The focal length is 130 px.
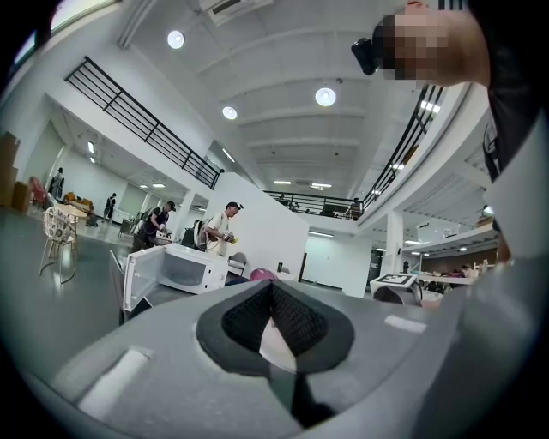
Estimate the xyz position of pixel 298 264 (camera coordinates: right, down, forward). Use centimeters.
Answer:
(64.0, 117.0, 314.8)

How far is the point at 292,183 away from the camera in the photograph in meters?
7.581

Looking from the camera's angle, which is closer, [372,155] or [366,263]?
[372,155]

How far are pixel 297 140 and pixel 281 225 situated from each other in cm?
388.2

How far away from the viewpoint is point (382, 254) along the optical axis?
5663 mm

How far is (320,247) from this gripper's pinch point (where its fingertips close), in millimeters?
5835

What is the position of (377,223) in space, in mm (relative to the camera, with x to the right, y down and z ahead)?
(2866, 135, 3042)

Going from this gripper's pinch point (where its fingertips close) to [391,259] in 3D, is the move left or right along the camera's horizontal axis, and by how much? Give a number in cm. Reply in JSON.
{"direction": "right", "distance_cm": 214.2}

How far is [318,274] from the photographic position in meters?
5.095

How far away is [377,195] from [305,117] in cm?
366.1

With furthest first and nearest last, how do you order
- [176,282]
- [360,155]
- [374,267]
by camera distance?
[374,267], [360,155], [176,282]

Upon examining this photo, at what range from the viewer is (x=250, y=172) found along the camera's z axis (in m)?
6.697

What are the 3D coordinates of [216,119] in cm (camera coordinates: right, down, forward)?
(-228.0, -396.6, 419.4)

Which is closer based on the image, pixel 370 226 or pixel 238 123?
pixel 370 226

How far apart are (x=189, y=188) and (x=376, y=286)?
16.638 feet

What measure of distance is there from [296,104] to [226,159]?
12.804 ft

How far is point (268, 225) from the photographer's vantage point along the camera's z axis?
3642mm

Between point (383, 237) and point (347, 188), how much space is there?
3228 mm

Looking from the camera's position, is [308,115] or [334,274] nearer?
[308,115]

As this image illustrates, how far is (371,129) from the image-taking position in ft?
10.705

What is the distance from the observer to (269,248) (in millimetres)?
3447

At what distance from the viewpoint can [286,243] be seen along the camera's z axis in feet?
11.042

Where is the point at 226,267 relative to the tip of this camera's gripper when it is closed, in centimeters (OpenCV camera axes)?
(-30.2, 25.3, 65.1)

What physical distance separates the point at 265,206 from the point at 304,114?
143.76 inches

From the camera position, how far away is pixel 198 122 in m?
3.758

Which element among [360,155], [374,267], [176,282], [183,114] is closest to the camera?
[176,282]

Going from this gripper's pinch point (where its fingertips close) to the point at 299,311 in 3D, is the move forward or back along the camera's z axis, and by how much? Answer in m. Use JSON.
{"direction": "back", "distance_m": 0.038}
